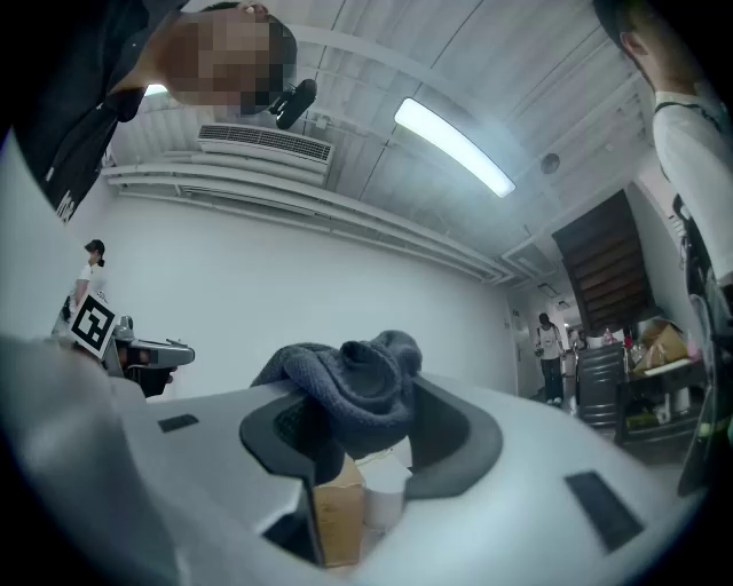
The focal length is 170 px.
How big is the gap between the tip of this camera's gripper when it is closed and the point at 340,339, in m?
1.477

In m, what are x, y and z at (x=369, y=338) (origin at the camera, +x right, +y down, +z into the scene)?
(-0.008, 0.480, 1.601)

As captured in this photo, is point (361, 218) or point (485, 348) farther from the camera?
point (485, 348)

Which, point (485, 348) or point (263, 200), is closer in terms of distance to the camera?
point (263, 200)

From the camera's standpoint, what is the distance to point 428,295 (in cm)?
207.6

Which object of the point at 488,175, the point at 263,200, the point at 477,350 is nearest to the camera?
the point at 488,175

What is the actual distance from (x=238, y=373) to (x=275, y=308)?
0.621m

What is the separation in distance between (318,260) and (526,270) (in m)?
3.155

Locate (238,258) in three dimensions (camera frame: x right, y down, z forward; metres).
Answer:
(-1.251, -0.286, 1.390)

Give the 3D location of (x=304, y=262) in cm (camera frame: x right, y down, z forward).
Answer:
(-65.7, -25.3, 163.2)

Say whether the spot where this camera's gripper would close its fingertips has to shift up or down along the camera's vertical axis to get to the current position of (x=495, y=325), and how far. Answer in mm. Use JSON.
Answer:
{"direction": "down", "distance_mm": 564}

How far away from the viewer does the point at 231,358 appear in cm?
109.6

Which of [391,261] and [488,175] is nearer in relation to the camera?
[488,175]

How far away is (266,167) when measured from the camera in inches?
46.15

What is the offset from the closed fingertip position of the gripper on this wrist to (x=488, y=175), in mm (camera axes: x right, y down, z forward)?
(930, -932, 934)

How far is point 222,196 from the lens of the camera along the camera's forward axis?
1388 millimetres

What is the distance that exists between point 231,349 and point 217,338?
16.4 centimetres

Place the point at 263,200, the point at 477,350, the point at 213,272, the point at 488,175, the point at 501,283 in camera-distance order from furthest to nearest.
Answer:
the point at 501,283 > the point at 477,350 > the point at 263,200 > the point at 213,272 > the point at 488,175

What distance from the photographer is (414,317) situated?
73.87 inches

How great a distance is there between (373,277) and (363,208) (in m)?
0.726

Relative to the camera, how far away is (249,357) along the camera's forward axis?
115.6 centimetres

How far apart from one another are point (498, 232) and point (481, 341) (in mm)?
1561

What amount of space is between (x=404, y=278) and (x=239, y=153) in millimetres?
2126

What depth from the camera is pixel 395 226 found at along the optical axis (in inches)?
70.61

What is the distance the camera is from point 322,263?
5.583ft

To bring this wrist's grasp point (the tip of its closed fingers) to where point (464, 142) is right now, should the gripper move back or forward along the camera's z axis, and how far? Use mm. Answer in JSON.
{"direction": "forward", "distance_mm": 753}

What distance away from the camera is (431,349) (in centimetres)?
180.7
